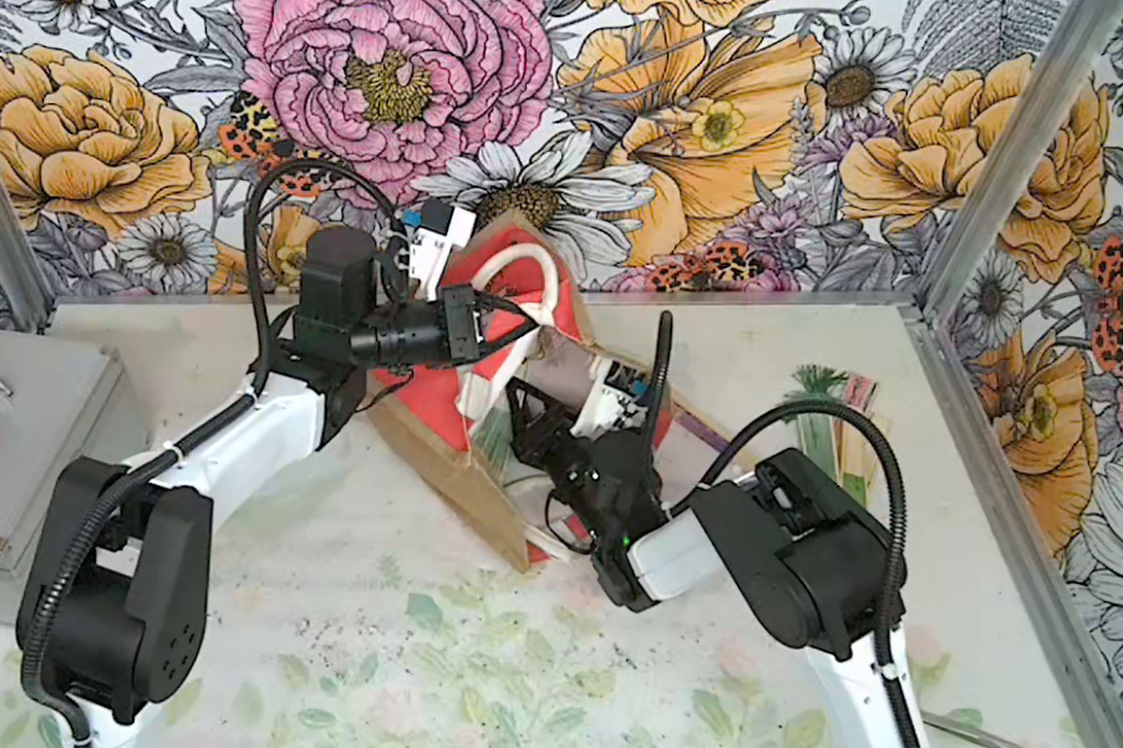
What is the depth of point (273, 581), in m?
0.981
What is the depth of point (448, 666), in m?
0.918
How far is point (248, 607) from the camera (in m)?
0.964
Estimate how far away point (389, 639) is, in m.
0.941
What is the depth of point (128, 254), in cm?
122.6
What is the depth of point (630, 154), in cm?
111.1
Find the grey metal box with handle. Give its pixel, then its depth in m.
(30, 410), 0.924 m
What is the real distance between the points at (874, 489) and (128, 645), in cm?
83.1
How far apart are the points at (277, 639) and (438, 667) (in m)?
0.165
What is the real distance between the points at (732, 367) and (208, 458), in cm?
75.9
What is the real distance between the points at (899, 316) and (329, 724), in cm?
87.8
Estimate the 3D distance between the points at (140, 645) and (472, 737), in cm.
42.9
